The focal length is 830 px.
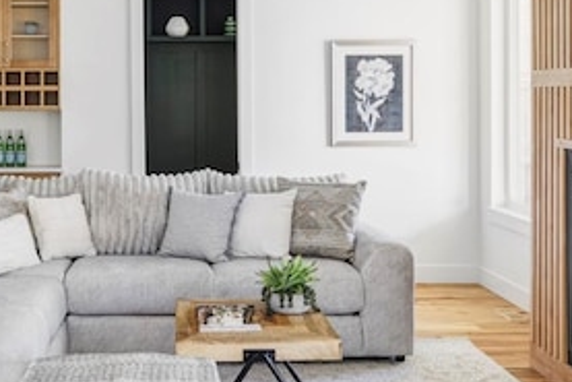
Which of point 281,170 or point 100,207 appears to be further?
point 281,170

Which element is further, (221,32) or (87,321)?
(221,32)

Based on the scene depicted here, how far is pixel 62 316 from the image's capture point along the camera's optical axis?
4.11m

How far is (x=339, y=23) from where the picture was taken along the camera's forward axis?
20.7ft

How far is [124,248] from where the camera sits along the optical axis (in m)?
4.67

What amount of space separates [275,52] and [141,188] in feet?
6.29

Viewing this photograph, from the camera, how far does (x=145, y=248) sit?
15.4 feet

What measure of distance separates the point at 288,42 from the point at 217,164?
1.11 m

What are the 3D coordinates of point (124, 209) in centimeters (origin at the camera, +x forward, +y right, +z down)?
(473, -92, 11)

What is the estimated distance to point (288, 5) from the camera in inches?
245

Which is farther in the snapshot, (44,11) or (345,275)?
(44,11)

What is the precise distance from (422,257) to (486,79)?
1396mm

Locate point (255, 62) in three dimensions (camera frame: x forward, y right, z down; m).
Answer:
(6.22, -0.23, -0.96)

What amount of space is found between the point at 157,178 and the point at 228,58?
72.2 inches

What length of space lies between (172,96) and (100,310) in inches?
103

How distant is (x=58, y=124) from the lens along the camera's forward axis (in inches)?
246

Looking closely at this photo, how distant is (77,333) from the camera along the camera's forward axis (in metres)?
4.25

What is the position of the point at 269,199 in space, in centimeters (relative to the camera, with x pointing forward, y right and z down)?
(472, -10, 4)

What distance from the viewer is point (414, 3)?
6.37 metres

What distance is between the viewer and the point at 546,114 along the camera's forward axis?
174 inches

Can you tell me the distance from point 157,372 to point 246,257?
6.24ft
